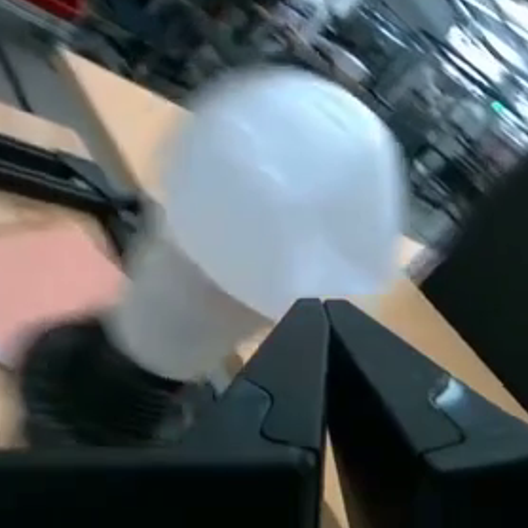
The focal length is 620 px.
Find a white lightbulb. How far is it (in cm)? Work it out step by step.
Position in the image: (278, 228)
Edge pixels: (166, 200), (390, 278)
Apparent span = √((390 - 166)² + (278 - 200)²) = 237 px
Real span ≈ 5.0 cm
Depth = focal length · real span / apparent span = 620 · 5.0 / 237 = 13.1 cm
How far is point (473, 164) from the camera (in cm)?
512.1
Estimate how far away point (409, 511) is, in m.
0.061
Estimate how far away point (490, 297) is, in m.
1.209
